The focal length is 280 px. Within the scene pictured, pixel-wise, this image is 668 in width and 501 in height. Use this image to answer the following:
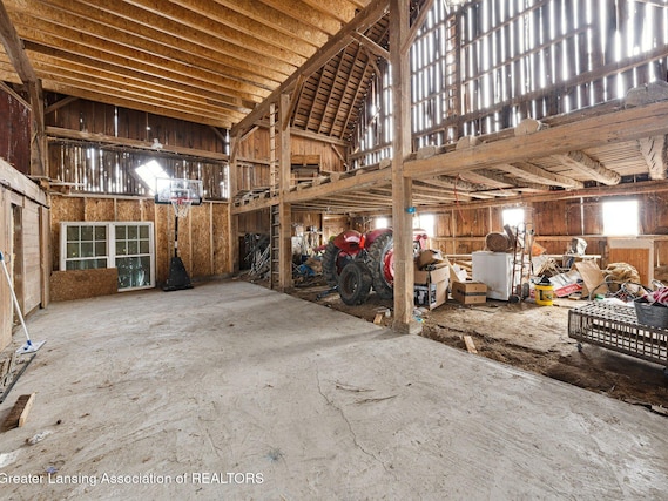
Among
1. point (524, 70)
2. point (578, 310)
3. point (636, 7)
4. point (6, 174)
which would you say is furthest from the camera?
point (524, 70)

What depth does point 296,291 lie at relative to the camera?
8037 millimetres

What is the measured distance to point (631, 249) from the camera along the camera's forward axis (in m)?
6.50

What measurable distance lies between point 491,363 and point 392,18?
5512 millimetres

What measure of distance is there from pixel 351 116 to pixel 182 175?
344 inches

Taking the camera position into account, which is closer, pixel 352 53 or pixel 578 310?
pixel 578 310

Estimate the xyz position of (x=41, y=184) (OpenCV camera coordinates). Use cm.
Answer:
(-676, -151, 659)

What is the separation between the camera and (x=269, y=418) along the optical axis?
7.81ft

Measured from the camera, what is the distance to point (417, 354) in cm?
367

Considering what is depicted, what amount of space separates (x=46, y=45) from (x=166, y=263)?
6.26 m

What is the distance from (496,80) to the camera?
9.79m

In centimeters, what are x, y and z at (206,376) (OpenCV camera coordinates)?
(-143, 141, 317)

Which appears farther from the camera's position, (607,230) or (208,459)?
(607,230)

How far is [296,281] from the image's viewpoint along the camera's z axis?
9.39 metres

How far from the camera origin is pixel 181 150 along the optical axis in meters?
10.5

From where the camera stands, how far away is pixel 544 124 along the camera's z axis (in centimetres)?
331

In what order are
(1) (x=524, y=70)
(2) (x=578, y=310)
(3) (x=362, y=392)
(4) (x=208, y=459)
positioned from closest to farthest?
(4) (x=208, y=459), (3) (x=362, y=392), (2) (x=578, y=310), (1) (x=524, y=70)

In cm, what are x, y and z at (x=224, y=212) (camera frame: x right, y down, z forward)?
(-435, -149, 1130)

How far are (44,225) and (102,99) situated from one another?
4.37 meters

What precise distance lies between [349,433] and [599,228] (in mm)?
10309

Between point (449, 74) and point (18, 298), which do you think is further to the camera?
point (449, 74)

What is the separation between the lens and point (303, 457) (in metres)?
1.93

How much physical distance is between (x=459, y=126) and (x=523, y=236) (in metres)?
5.88
